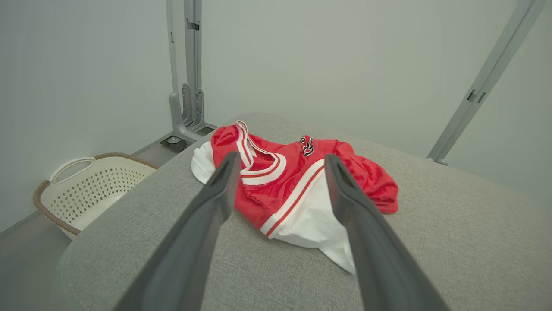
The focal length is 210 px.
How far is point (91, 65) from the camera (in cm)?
49.0
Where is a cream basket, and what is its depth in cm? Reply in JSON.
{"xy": [86, 190], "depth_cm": 55.7}
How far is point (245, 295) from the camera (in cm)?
18.9
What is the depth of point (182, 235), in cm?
5.9
